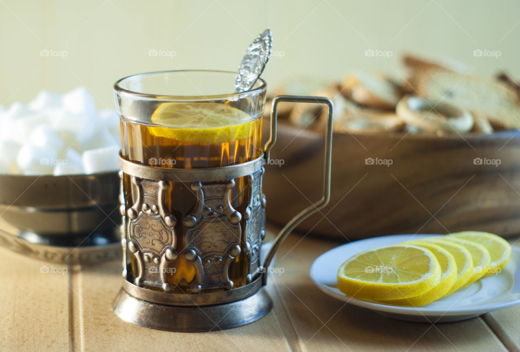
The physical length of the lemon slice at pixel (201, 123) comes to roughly 1.8 inches.
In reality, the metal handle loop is 1.3 inches wide.
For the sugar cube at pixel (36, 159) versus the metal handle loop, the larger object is the metal handle loop.
